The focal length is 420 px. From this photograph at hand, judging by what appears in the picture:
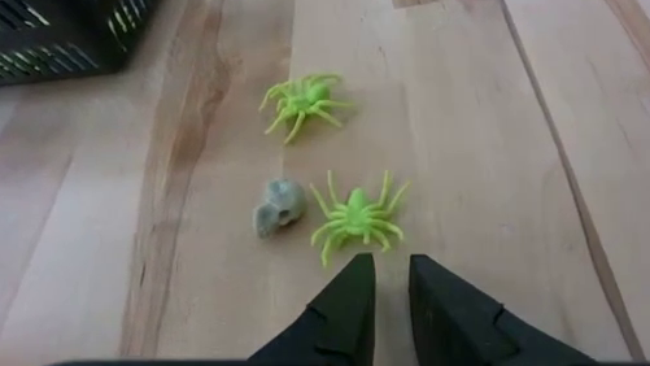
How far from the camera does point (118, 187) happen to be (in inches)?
6.16

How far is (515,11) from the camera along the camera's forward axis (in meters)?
0.158

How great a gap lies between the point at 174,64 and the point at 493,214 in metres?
0.150

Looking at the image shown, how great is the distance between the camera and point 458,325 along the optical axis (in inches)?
2.64

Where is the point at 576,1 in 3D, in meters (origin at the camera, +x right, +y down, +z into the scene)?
(0.095, -0.068, 0.153)

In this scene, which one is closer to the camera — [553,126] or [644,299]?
[644,299]

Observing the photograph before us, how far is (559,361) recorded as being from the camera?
0.179ft

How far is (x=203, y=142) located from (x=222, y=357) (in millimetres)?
80

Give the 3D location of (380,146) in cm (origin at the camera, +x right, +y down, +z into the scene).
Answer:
(1.8, -1.2, 13.7)

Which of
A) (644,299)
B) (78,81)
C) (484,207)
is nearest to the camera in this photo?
(644,299)

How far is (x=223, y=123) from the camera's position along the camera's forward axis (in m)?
0.162

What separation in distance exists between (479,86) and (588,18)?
1.98 inches

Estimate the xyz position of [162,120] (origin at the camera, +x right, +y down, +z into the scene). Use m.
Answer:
(-0.064, -0.025, 0.172)

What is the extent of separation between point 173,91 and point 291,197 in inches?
3.49

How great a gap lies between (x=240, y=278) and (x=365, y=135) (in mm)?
61

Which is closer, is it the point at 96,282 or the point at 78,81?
the point at 96,282

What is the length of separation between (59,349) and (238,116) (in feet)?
0.308

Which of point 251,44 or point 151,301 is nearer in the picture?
point 151,301

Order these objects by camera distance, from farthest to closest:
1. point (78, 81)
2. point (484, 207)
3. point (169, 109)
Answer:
point (78, 81) > point (169, 109) > point (484, 207)

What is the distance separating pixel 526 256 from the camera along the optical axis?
0.105 meters

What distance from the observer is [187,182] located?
0.149 meters

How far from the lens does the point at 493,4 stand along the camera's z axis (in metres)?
0.163

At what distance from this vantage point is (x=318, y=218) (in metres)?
0.127
